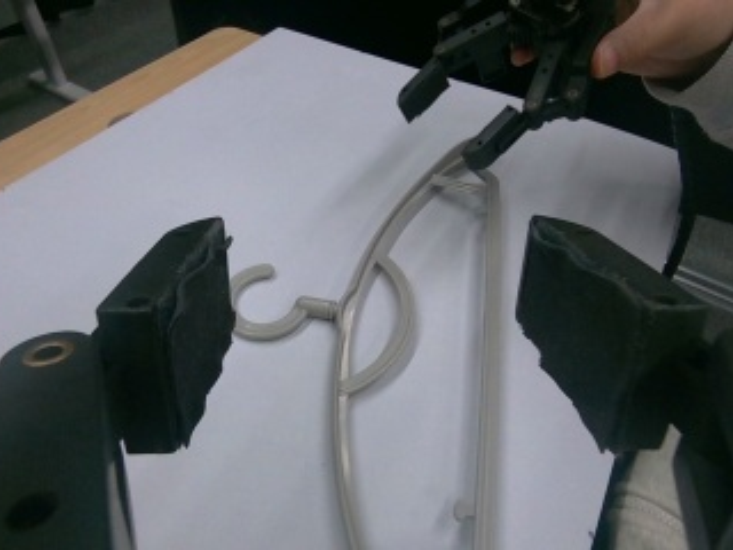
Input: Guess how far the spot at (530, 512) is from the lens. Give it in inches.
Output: roughly 10.7 inches
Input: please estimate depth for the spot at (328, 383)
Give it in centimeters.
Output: roughly 31.3 centimeters
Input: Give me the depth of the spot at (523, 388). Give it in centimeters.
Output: roughly 32.1 centimeters
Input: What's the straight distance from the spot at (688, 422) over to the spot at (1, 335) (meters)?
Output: roughly 0.378 meters
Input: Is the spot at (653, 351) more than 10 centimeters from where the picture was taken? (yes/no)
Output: no
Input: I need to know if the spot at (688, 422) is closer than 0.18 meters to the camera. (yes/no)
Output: yes
